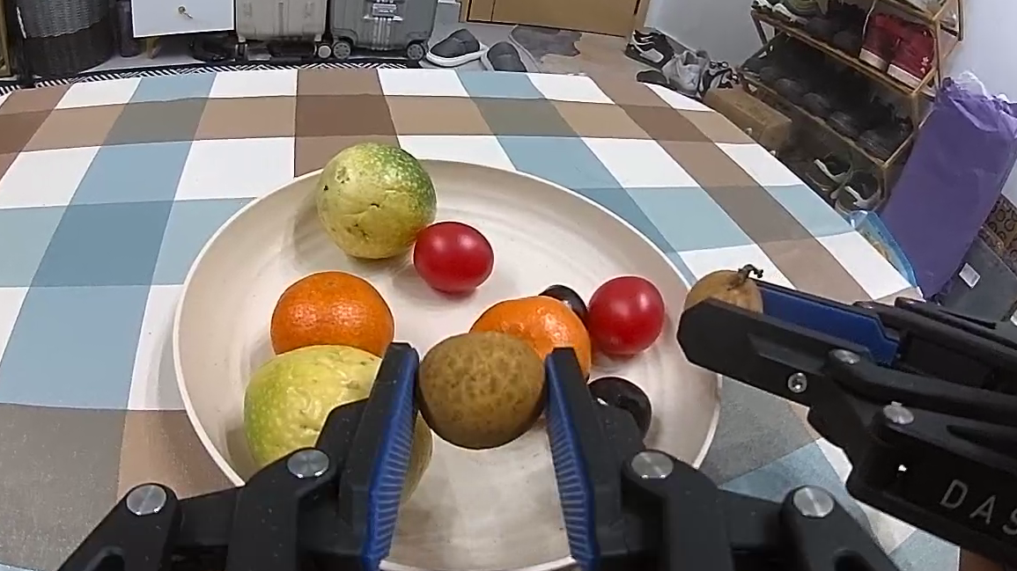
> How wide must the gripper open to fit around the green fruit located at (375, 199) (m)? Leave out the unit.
0.046
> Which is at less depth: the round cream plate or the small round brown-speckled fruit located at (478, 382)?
small round brown-speckled fruit
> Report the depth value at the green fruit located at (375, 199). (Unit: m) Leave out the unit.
0.206
